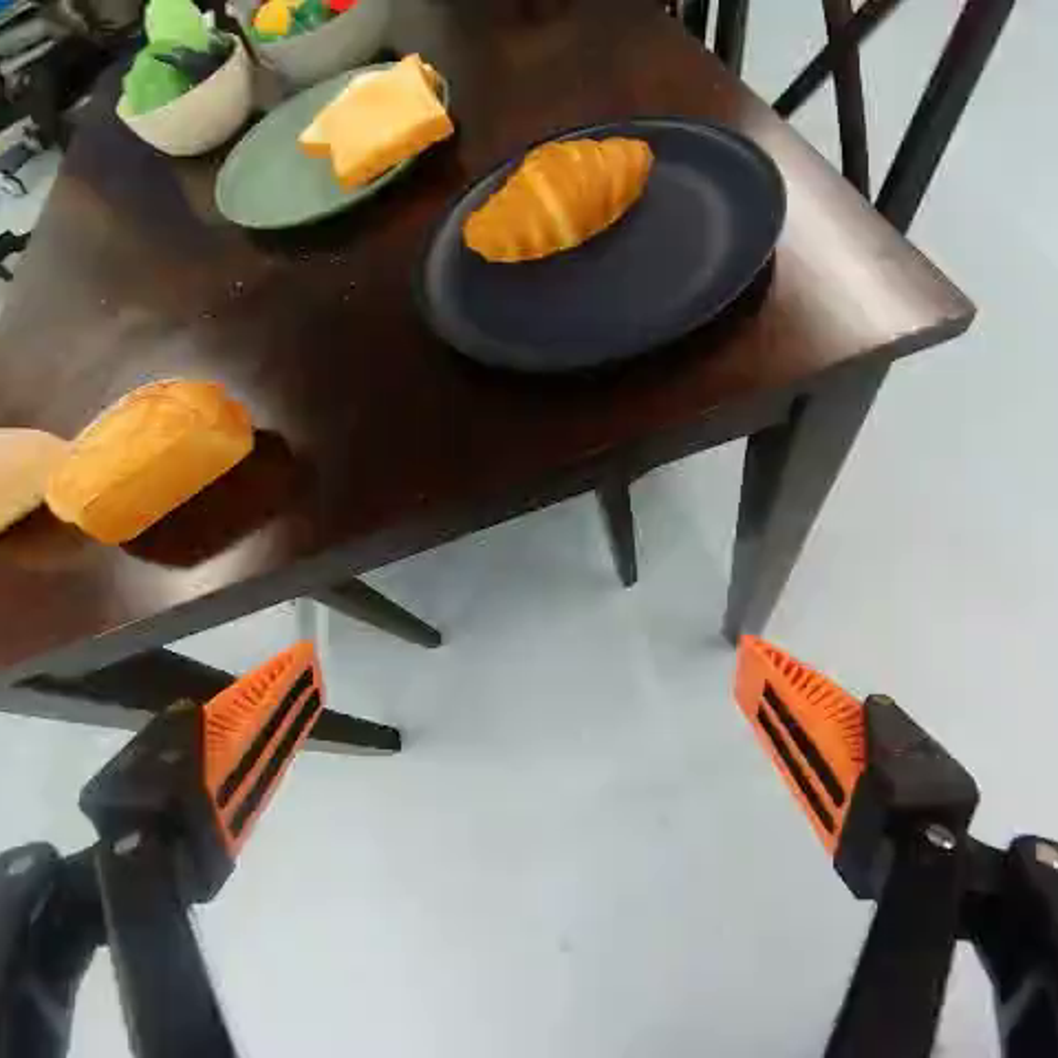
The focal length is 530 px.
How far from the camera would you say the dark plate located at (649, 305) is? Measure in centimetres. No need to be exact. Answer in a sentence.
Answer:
In camera coordinates, the dark plate located at (649, 305) has a depth of 33 centimetres.
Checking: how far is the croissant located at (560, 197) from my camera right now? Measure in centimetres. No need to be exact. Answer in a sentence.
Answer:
The camera sees the croissant located at (560, 197) at a depth of 36 centimetres.
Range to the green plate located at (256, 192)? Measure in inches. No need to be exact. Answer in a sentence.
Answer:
The distance between the lens and the green plate located at (256, 192) is 21 inches.
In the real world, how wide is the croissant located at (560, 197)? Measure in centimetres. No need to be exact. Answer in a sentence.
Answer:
To fit around the croissant located at (560, 197), the fingers should spread 7 centimetres.
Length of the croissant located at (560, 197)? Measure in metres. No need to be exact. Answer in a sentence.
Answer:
Based on the photo, the length of the croissant located at (560, 197) is estimated at 0.12 metres.
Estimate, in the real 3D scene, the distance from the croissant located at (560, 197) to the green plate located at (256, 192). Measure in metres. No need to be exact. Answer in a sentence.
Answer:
Measured in 3D, the distance from the croissant located at (560, 197) to the green plate located at (256, 192) is 0.37 metres.
